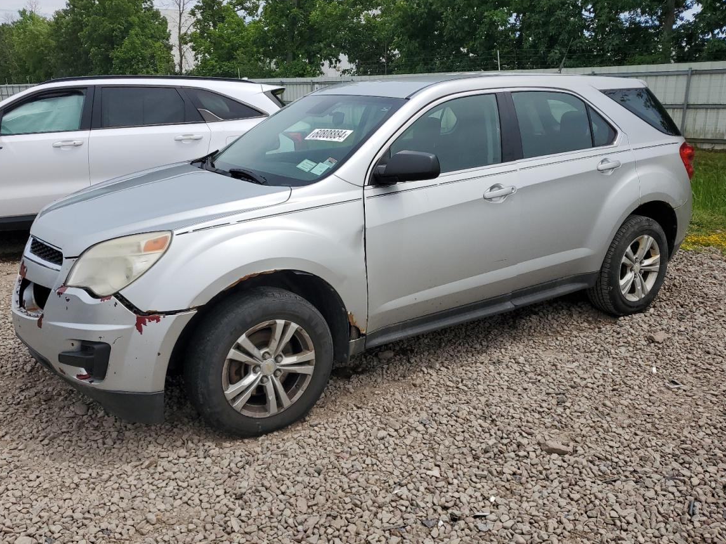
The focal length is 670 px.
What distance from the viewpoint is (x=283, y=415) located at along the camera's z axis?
11.3 ft

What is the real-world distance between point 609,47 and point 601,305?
2508 centimetres

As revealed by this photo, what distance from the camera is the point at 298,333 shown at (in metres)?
3.37

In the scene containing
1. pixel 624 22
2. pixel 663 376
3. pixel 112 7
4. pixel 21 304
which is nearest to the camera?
pixel 21 304

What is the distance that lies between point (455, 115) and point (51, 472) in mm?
2921

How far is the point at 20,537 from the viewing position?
2719mm

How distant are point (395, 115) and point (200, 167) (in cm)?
132

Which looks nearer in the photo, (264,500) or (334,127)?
(264,500)

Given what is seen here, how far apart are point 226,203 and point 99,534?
1.58 meters

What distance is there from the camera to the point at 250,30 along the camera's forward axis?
44.3m

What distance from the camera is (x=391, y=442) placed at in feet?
11.2

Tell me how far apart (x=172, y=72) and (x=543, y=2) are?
39.9 metres

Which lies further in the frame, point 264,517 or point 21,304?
point 21,304

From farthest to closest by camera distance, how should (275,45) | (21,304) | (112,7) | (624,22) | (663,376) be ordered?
(112,7)
(275,45)
(624,22)
(663,376)
(21,304)

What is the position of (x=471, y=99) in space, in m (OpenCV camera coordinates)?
(0.67, -1.07, 4.11)

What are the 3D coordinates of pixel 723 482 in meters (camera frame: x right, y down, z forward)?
(1.66, 0.97, 3.09)

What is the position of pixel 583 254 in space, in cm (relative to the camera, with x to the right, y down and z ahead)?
(151, -12, 457)

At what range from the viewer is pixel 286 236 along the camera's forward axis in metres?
3.29

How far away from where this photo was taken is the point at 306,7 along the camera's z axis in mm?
42901

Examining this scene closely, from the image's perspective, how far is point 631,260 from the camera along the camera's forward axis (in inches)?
193

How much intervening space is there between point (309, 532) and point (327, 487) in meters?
0.32

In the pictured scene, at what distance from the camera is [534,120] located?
4374 mm

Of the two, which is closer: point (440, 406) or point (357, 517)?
point (357, 517)
